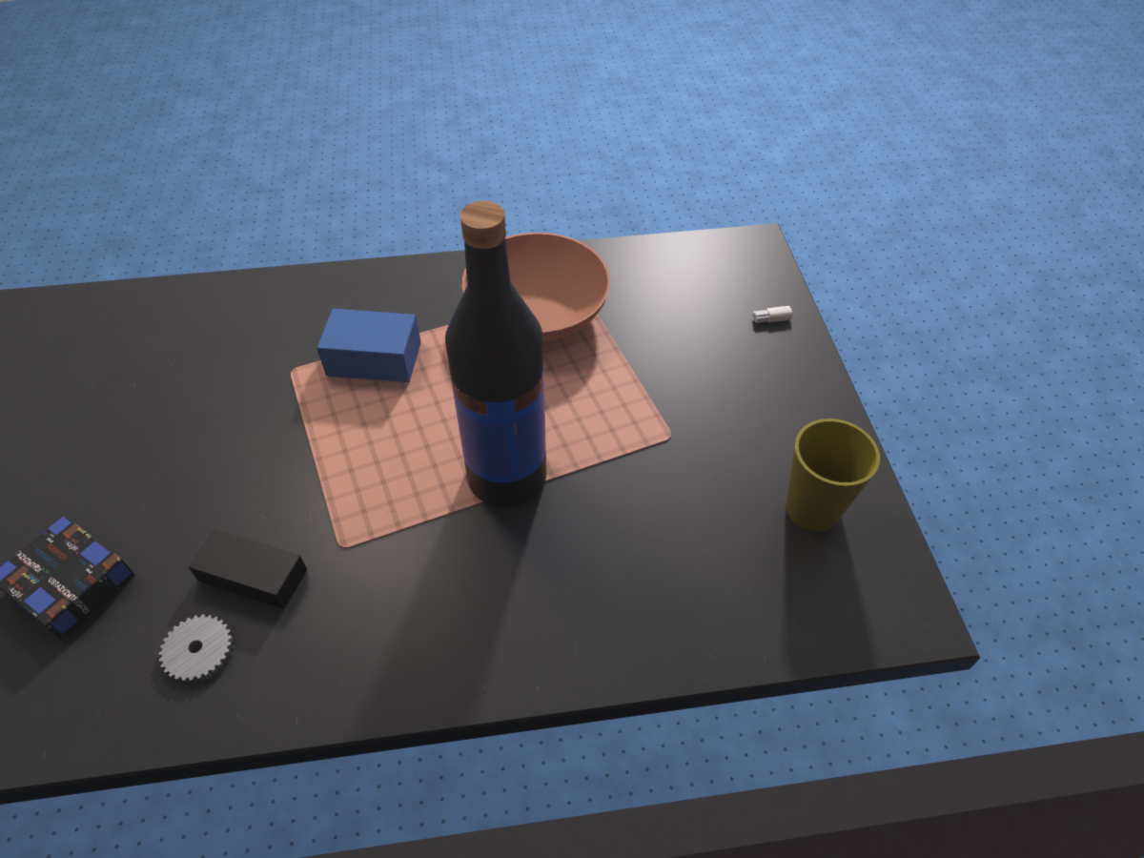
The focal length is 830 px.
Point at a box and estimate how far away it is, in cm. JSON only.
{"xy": [63, 577], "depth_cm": 69.4}
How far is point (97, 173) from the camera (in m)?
2.11
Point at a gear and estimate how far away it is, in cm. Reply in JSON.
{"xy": [200, 661], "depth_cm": 67.1}
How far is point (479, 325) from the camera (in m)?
0.61
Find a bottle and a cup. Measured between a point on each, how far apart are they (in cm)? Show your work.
Bottle: at (497, 369), depth ≈ 62.6 cm
Cup: at (830, 460), depth ≈ 75.8 cm
Gap across the image ≈ 30.0 cm
Depth gap = 75.8 - 62.6 = 13.2 cm
Total distance = √(gap across the image² + depth gap²) = √(30.0² + 13.2²) = 32.8 cm
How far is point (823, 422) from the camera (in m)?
0.73
